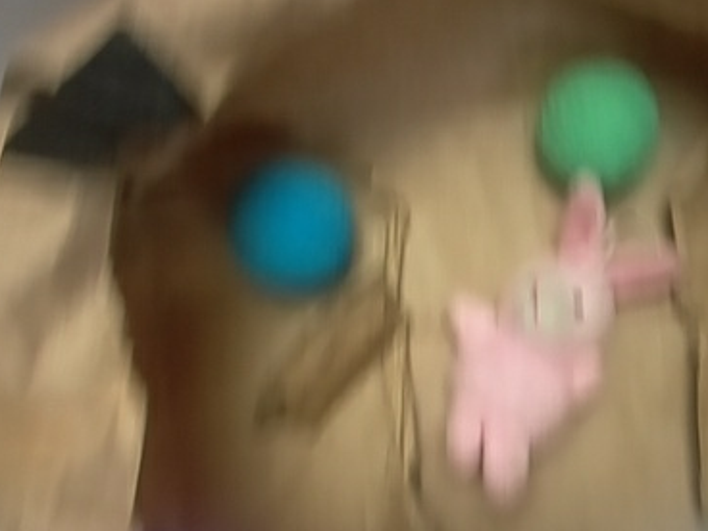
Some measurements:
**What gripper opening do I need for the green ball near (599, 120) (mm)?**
I'd say 39 millimeters.

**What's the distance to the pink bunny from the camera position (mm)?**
About 198 millimeters.

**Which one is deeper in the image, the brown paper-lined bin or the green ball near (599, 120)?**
The green ball is more distant.

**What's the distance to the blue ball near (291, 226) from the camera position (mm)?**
188 millimeters, roughly.

